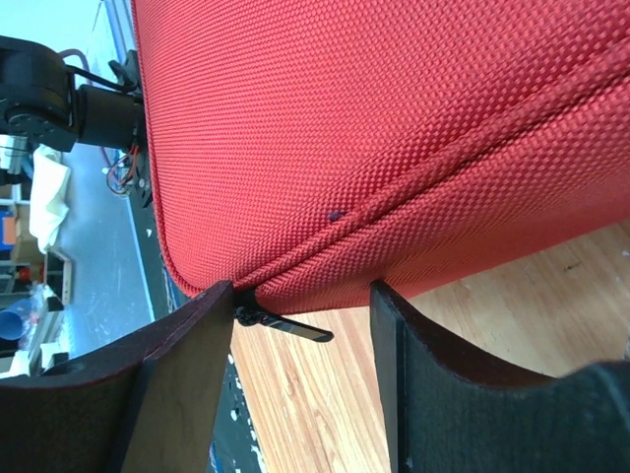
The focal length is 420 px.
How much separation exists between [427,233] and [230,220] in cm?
7.0

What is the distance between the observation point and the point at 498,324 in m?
0.172

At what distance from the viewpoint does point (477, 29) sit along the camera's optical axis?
8.6cm

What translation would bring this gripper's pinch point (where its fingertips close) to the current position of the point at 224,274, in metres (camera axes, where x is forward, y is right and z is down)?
(0.001, -0.027, -0.005)

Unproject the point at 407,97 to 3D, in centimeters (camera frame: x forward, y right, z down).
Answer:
(9.8, 2.1, -3.3)

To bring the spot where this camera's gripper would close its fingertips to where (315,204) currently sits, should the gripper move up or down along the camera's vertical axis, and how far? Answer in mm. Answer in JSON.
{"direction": "up", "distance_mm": 28}

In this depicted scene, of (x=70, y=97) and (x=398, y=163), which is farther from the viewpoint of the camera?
(x=70, y=97)

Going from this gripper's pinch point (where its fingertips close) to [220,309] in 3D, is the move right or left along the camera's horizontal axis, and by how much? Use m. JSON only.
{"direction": "left", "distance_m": 0.022}

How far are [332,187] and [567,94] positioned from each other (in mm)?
58

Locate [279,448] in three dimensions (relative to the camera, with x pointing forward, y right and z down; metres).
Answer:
(0.280, -0.024, 0.140)

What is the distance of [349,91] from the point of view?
0.360ft

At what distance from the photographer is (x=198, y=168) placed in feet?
0.525

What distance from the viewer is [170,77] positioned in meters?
0.173

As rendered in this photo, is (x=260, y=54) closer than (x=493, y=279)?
Yes

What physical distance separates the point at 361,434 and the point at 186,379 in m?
0.163

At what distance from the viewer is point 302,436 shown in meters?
0.263

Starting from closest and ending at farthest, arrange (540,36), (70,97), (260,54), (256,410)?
(540,36), (260,54), (256,410), (70,97)

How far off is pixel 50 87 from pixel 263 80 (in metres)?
0.355

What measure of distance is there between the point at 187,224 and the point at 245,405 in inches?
7.64

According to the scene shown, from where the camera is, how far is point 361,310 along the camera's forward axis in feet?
0.753

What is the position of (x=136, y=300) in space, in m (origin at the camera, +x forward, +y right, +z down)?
(0.486, -0.205, 0.073)

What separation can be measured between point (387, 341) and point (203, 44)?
0.122m

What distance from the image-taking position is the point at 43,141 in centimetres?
41.7

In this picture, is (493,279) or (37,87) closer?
(493,279)

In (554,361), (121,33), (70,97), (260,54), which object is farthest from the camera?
(121,33)

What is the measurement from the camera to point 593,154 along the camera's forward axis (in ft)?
0.259

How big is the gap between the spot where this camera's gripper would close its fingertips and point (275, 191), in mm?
38
